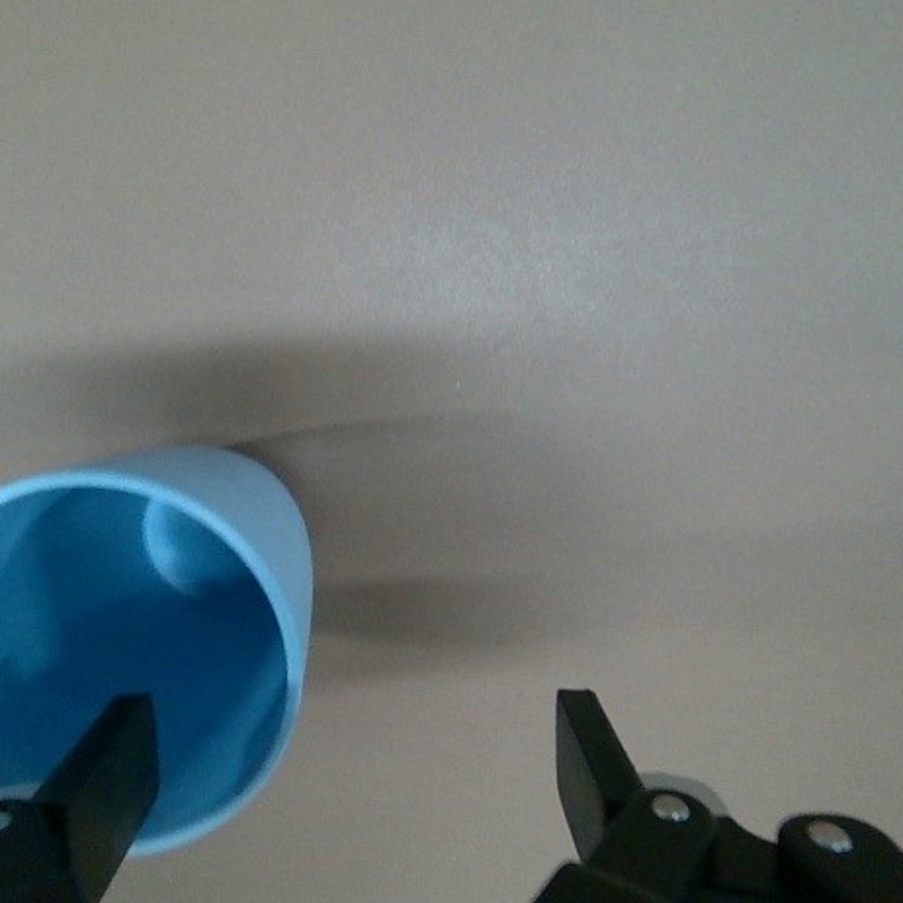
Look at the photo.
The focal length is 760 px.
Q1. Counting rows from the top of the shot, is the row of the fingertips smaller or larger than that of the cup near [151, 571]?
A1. The row number is larger for the fingertips.

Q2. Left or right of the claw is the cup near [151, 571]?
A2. left

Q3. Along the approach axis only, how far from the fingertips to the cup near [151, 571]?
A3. 0.071 metres from the fingertips.

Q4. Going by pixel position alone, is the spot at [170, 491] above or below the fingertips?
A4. The spot at [170, 491] appears above the fingertips in the image.

